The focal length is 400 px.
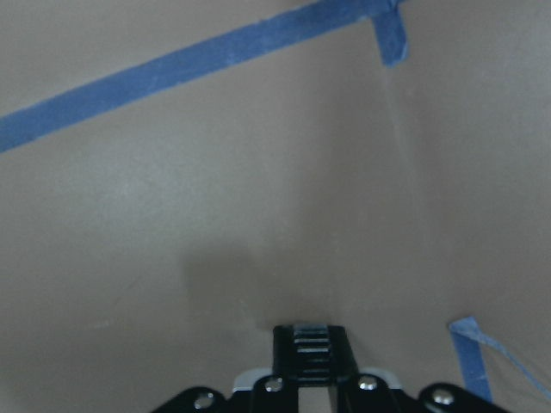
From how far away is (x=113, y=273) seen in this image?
0.472 ft

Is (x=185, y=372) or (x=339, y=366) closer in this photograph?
(x=339, y=366)

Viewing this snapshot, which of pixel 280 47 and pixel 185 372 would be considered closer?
pixel 280 47

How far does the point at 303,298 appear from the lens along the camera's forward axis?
0.151 metres

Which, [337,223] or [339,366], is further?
[337,223]

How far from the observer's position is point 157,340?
151 millimetres

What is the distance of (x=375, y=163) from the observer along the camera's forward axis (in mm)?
142

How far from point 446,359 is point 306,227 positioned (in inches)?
3.25

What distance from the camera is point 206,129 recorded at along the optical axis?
0.134 meters

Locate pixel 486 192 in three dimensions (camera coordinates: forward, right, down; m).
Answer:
(0.148, 0.077, -0.006)

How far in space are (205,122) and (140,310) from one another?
0.073 metres

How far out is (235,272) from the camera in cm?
14.7

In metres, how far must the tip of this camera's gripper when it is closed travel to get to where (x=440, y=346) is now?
0.054

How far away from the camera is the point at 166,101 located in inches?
5.17

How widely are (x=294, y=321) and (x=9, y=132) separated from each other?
118 millimetres

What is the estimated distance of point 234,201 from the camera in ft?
0.462

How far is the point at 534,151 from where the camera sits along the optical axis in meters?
0.146

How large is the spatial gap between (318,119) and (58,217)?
0.096 metres

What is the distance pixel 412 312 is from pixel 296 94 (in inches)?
3.75

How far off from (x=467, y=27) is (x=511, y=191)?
0.061 meters

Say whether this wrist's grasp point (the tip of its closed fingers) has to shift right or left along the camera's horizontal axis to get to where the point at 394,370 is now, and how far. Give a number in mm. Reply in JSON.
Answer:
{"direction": "right", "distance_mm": 35}

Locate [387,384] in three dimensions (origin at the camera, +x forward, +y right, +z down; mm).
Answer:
(113, 31, 50)

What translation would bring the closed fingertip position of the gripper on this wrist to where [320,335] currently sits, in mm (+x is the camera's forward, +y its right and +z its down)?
(-12, 3, -10)

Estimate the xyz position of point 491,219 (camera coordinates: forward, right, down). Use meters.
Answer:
(0.150, 0.080, 0.004)
